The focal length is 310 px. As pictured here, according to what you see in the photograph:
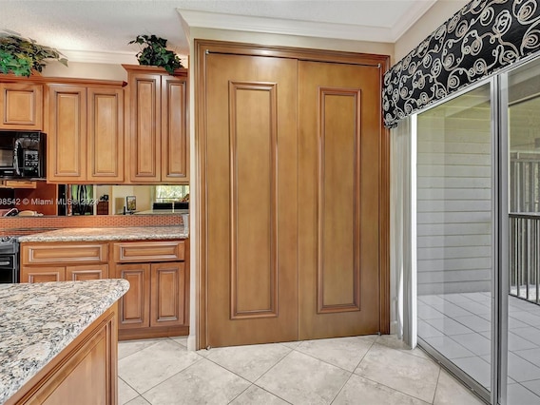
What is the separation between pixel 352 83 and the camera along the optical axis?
2667 millimetres

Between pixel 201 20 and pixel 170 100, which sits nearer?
pixel 201 20

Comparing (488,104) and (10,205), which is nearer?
(488,104)

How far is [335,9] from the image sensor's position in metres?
2.35

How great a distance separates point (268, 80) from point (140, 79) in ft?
4.03

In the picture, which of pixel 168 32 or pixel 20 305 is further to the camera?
pixel 168 32

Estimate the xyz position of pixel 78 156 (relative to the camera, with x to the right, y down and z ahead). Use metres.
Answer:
(-1.76, -0.42, 2.94)

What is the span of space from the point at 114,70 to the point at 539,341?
13.6 ft

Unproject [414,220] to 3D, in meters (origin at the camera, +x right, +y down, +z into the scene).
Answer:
(1.20, 0.15, 2.52)

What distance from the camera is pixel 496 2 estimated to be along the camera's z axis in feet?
4.72

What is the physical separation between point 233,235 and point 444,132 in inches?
81.3

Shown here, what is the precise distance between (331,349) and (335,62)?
239cm

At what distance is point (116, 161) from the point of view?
2.97 meters

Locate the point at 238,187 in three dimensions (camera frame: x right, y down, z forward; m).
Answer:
(-0.26, -0.12, 2.56)

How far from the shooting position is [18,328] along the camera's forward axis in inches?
33.3

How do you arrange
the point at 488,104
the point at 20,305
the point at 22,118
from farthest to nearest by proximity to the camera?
1. the point at 22,118
2. the point at 488,104
3. the point at 20,305

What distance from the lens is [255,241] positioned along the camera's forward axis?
258cm

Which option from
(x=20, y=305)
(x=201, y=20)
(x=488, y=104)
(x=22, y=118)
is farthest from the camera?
(x=22, y=118)

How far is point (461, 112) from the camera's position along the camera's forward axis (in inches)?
102

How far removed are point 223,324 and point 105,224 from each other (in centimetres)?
165

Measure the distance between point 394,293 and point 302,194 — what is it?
1.21 m

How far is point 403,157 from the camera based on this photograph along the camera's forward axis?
2.55m

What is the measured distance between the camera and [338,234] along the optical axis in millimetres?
2677
